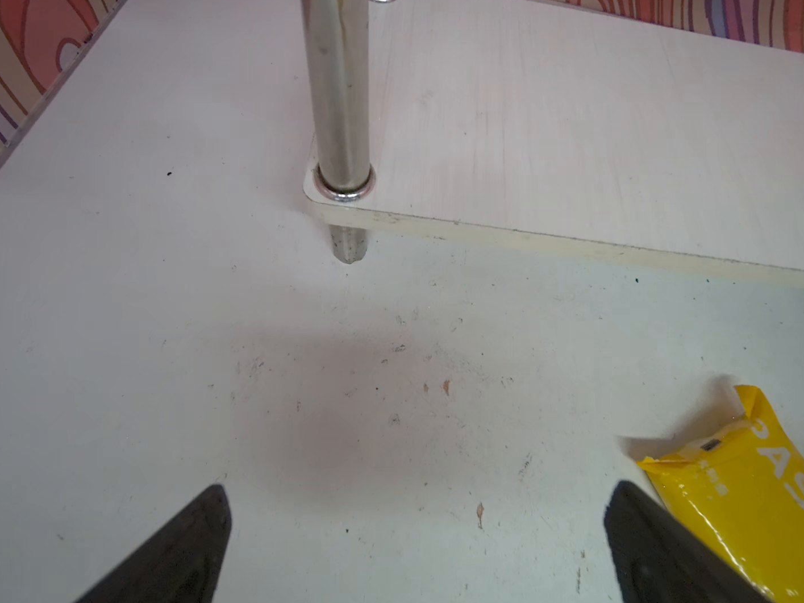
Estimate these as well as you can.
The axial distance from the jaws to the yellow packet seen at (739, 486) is 71mm.
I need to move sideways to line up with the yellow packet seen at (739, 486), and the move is 170mm right.
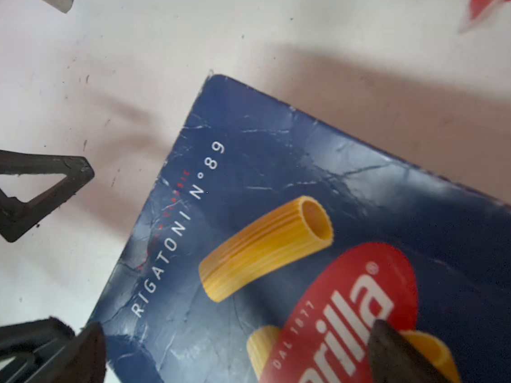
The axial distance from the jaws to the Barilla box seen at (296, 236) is 28mm.
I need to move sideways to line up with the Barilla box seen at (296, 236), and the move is 25mm right.
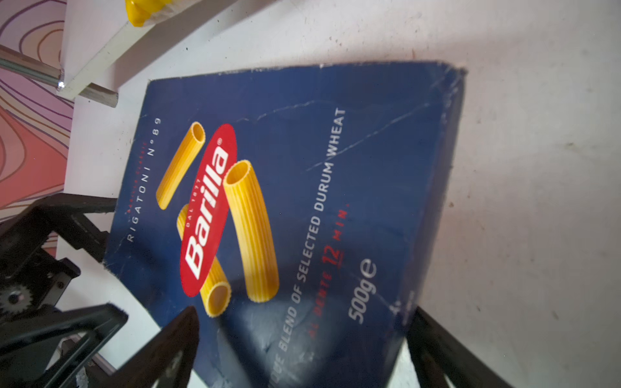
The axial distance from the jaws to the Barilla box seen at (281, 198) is 19mm.
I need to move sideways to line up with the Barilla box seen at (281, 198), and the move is 6mm left.
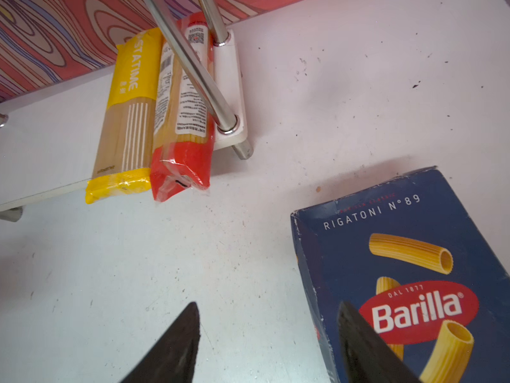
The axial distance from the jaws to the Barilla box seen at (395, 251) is 79mm.
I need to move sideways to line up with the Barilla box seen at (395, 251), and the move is 114mm right.
